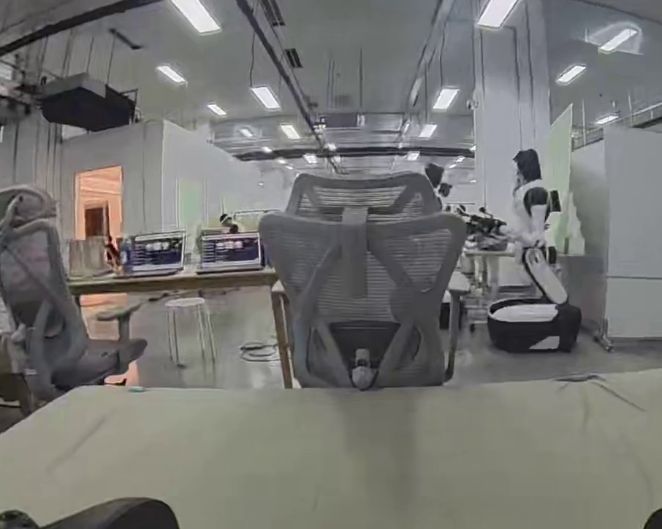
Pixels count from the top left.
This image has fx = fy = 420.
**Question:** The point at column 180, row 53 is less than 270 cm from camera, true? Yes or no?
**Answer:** no

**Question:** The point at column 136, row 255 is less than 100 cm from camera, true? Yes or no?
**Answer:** no

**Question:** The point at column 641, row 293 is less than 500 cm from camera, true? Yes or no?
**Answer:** yes

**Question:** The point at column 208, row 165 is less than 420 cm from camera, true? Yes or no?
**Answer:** no

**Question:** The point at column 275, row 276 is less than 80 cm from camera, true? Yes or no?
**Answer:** no

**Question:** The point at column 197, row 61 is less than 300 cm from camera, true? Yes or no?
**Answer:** no

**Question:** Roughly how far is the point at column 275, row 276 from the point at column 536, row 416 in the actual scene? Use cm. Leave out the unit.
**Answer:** 130

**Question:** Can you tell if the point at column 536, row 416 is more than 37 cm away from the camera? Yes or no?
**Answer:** yes

